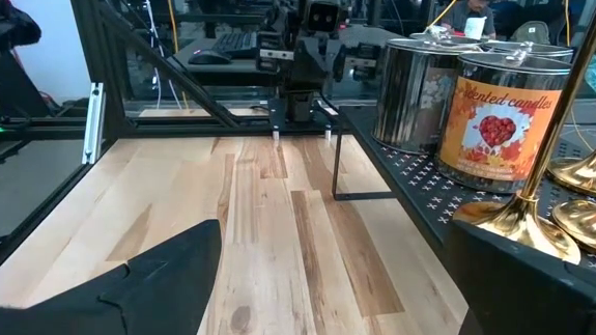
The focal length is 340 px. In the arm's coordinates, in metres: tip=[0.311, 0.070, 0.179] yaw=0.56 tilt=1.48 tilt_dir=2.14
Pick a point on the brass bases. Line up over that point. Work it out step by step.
Brass bases: pixel (582, 185)
Going straight down, the gripper lands: below the picture
Error right in the picture ≈ 0.198 m
Error up in the picture ≈ 0.138 m
Picture right, in the arm's axes = (cos(yaw), sin(yaw)) = (cos(0.56), sin(0.56)) = (0.847, 0.531)
Picture up, in the arm's axes = (-sin(yaw), cos(yaw)) = (-0.531, 0.847)
Move = error right × picture right + error up × picture up = 0.198 × (0.847, 0.531) + 0.138 × (-0.531, 0.847) = (0.094, 0.222) m
New position = tip + move = (0.311, 0.070) + (0.094, 0.222) = (0.405, 0.292) m
Length of the move = √(0.094² + 0.222²) = 0.241 m
Lined up before moving (within 0.02 m)? 0.241 ≥ 0.02, so no
